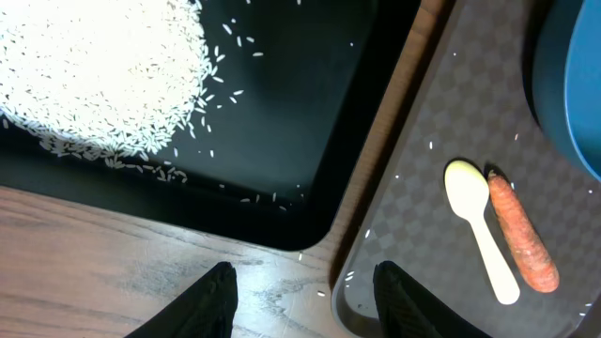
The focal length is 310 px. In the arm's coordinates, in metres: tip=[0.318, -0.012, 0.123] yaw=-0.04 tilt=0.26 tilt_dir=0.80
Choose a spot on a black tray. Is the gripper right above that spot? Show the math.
Black tray: pixel (286, 137)
Spot straight below the gripper: (269, 170)
Gap right in the picture: about 0.012 m
Gap up in the picture: about 0.023 m
Picture right, in the arm's axes = (cos(yaw), sin(yaw)) = (cos(-0.04), sin(-0.04)) = (0.999, -0.040)
Picture up, in the arm's axes = (-sin(yaw), cos(yaw)) = (0.040, 0.999)
Move = gap right * picture right + gap up * picture up = 0.012 * (0.999, -0.040) + 0.023 * (0.040, 0.999) = (0.013, 0.022) m
Target = tip + move = (0.318, -0.012) + (0.013, 0.022) = (0.331, 0.010) m
Length of the move = sqrt(0.013^2 + 0.022^2) = 0.026 m
Lined up (within 0.02 m)? 0.026 >= 0.02, so no
